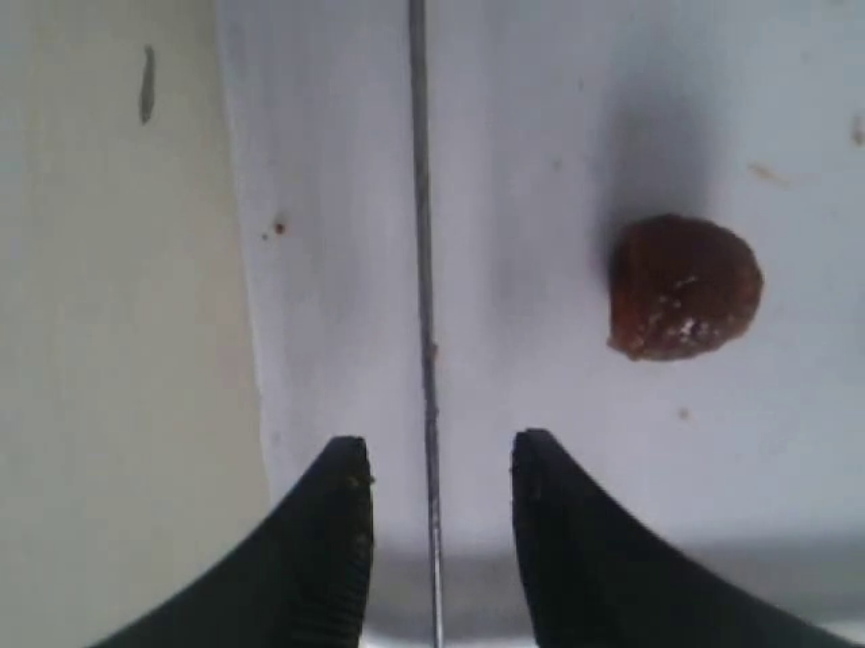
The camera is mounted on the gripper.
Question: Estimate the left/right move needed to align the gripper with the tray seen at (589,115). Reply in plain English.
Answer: 2.9 centimeters to the right to line up with the tray.

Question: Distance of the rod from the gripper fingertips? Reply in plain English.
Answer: About 8.0 centimeters.

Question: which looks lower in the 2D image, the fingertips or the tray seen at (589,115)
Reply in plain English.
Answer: The fingertips are lower in the 2D image.

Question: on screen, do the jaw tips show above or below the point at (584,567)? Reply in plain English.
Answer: In the image, the jaw tips are above the point at (584,567).

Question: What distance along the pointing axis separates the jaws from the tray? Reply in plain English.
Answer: About 3.1 centimeters.

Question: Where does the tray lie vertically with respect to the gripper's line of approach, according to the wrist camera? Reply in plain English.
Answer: Just 6.1 centimeters up.

